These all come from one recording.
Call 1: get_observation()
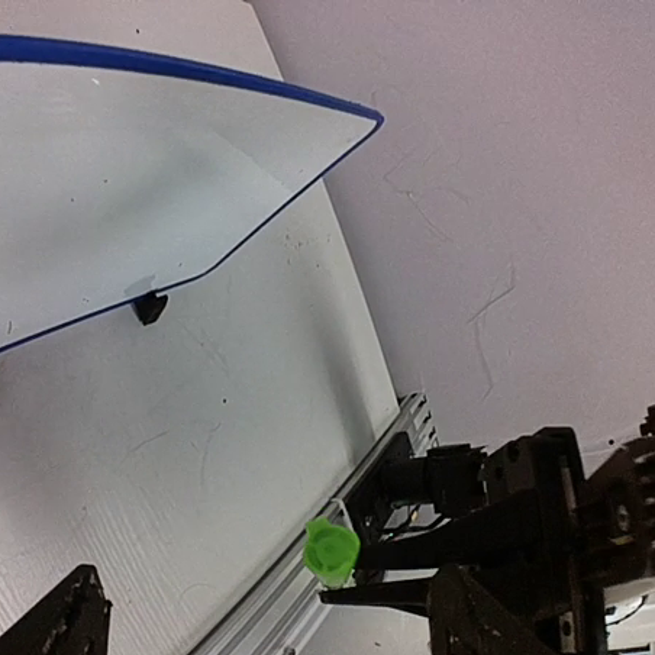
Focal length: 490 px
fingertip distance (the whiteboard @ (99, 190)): 15.8 cm
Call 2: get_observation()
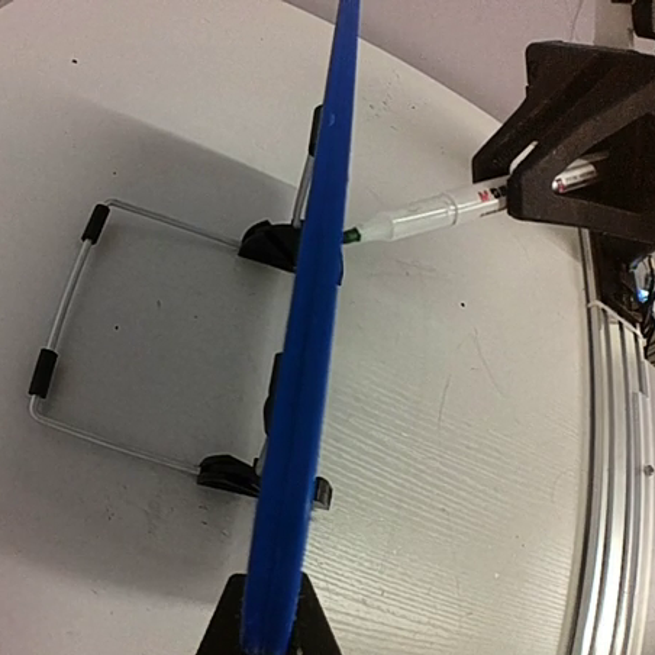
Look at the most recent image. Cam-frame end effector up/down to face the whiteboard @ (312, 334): up
